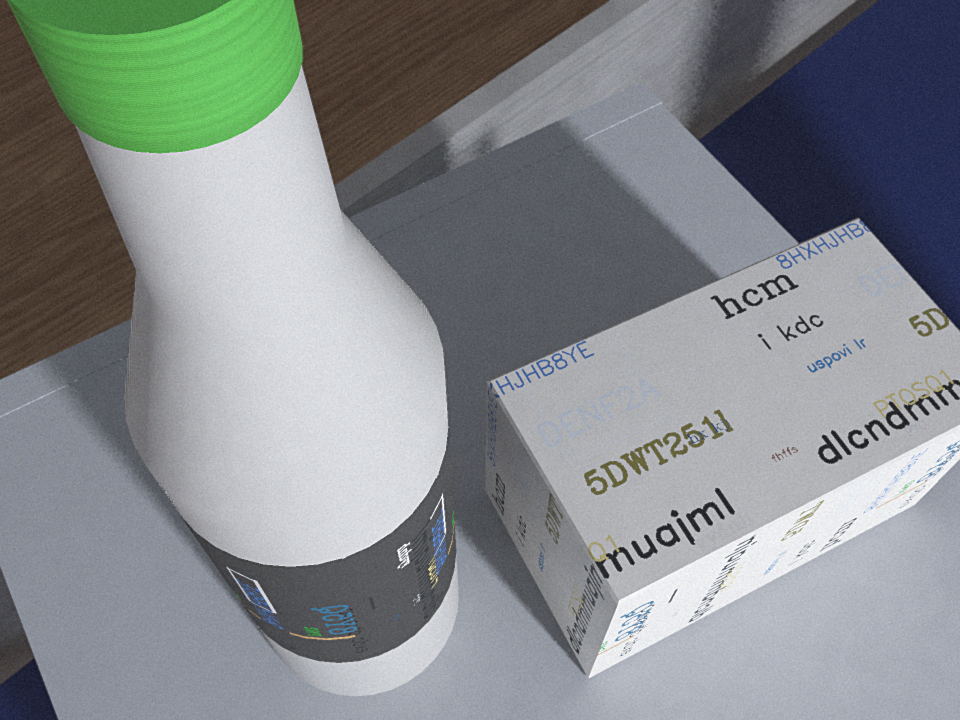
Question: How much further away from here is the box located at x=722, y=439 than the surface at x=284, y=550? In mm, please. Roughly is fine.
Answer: 67

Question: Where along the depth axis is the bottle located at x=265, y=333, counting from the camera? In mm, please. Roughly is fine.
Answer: 145

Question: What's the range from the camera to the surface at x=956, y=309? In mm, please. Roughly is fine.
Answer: 832

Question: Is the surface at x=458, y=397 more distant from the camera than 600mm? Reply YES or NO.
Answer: NO

